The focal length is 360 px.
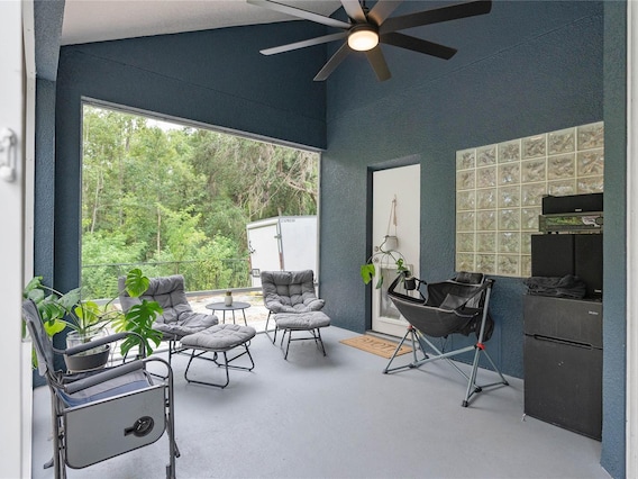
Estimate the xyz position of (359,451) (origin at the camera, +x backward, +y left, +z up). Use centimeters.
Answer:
(-217, -24, -126)

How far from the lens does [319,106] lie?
17.5 feet

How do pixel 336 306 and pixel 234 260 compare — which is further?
pixel 234 260

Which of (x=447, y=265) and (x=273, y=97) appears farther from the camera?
(x=273, y=97)

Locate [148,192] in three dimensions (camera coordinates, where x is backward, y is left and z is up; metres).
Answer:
(-8.20, 3.81, 1.04)

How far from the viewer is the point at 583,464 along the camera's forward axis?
6.63ft

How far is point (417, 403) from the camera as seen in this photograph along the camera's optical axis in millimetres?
2788

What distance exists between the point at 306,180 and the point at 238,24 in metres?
4.59

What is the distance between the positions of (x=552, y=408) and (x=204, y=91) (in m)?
4.42

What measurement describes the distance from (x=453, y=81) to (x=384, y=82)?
39.6 inches

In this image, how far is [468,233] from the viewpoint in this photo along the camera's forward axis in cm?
368

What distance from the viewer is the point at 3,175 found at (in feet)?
1.91

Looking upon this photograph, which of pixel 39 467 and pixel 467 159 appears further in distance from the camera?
pixel 467 159

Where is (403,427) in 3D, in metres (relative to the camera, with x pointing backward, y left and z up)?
(-2.44, -0.57, -1.26)

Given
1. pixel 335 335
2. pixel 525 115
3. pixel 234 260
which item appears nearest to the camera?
pixel 525 115

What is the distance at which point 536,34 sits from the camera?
125 inches

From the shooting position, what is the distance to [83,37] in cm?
329

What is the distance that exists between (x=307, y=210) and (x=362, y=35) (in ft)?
21.3

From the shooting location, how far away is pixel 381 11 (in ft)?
7.67

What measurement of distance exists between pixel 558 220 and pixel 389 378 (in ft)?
6.17

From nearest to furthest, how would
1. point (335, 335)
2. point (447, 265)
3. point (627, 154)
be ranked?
1. point (627, 154)
2. point (447, 265)
3. point (335, 335)

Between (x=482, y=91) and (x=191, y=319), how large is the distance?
12.1 ft

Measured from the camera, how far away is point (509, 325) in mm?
3304
